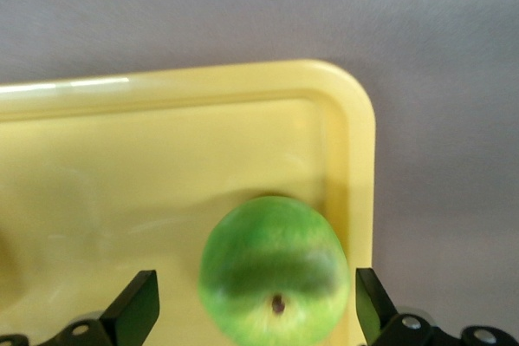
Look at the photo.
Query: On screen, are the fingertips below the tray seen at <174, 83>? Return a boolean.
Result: True.
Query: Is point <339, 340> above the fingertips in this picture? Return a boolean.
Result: False.
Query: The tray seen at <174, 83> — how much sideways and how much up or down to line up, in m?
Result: Left: 0.04 metres, then up: 0.09 metres.
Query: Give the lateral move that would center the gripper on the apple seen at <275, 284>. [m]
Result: Right: 0.01 metres.
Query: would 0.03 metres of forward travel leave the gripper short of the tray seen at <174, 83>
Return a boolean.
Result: False
